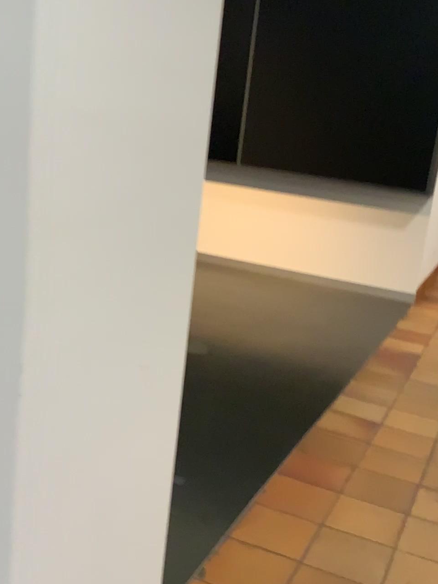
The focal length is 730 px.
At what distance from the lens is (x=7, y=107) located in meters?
1.05

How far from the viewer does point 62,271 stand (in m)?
1.20

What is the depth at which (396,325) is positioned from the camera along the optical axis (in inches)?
185

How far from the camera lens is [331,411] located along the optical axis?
10.9 ft

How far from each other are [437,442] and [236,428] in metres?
0.88

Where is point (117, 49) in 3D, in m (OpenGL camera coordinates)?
(-0.17, 0.41, -1.22)

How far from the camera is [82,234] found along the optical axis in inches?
48.7

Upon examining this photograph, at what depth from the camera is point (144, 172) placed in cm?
140

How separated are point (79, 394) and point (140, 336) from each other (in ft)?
0.78

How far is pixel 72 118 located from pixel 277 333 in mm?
3274

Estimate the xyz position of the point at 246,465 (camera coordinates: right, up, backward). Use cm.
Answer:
(11, -66, -277)

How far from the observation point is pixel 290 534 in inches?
92.1

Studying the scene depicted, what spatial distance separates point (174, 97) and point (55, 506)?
32.1 inches

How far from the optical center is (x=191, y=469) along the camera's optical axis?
106 inches

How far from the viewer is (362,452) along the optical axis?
117 inches

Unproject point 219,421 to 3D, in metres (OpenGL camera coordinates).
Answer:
(0.00, -0.56, -3.12)
